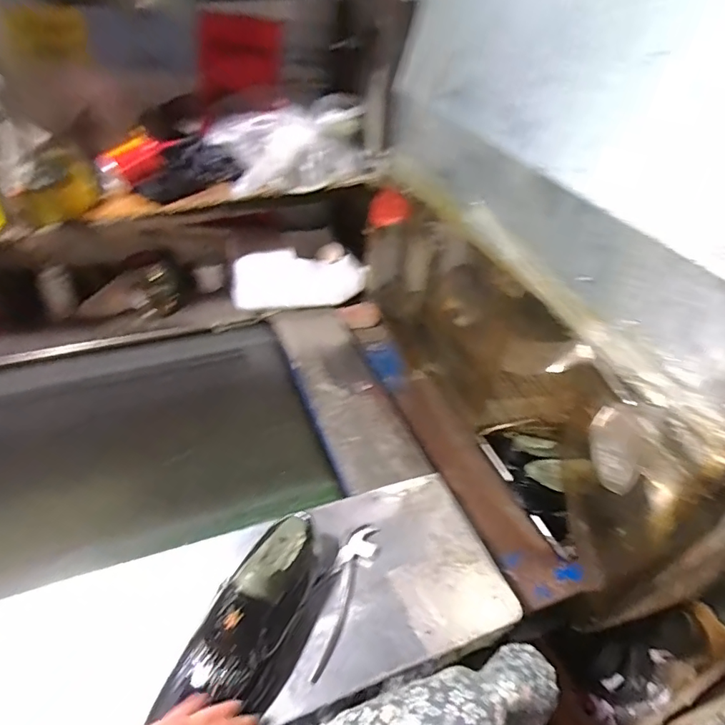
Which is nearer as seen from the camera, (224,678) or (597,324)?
(224,678)

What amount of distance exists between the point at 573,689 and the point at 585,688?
0.254 ft

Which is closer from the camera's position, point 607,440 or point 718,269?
point 718,269

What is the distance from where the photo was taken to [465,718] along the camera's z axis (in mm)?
462

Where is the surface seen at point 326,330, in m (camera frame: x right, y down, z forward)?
(-0.078, -0.069, 1.051)

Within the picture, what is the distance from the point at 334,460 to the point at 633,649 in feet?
2.416

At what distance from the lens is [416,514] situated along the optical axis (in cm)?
67.4

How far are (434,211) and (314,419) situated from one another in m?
0.395

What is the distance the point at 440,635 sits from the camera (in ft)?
1.837

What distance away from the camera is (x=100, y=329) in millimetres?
944

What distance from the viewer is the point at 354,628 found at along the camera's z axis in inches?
22.06

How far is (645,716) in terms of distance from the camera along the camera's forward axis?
2.902ft

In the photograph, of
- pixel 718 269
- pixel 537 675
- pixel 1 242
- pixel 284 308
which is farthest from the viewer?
pixel 284 308

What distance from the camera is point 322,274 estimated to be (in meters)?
1.015

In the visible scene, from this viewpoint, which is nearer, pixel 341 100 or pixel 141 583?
pixel 141 583

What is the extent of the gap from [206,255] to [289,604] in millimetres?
836

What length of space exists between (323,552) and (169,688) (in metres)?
0.214

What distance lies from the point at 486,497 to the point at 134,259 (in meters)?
0.805

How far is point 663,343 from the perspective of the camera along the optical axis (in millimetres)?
470

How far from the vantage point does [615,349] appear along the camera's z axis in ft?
1.713

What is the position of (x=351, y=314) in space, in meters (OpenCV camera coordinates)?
(-0.025, -0.106, 1.083)

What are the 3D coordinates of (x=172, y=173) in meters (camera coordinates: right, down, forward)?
(-0.321, -0.319, 0.823)

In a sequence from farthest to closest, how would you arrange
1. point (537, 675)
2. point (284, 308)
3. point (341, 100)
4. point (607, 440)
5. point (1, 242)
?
1. point (284, 308)
2. point (341, 100)
3. point (1, 242)
4. point (607, 440)
5. point (537, 675)
